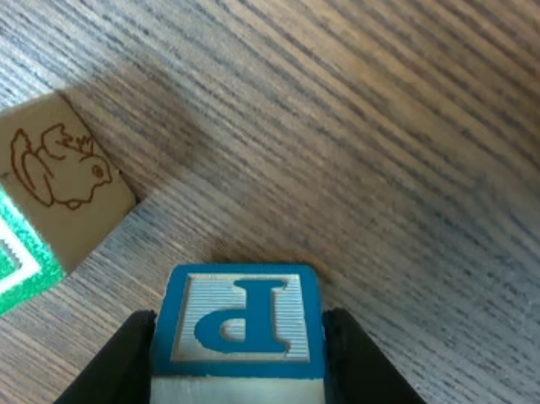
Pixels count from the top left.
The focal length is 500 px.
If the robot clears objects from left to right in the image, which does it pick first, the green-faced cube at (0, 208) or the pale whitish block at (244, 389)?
the green-faced cube
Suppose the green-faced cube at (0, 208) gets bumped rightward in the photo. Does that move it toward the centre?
yes
